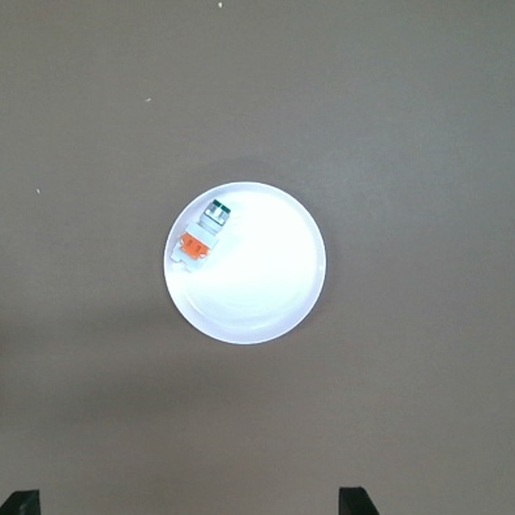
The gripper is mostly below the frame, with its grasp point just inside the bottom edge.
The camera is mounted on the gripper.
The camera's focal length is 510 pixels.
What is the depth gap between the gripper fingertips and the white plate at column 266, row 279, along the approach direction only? 17.0 inches more.
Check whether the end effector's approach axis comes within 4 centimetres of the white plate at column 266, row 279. no
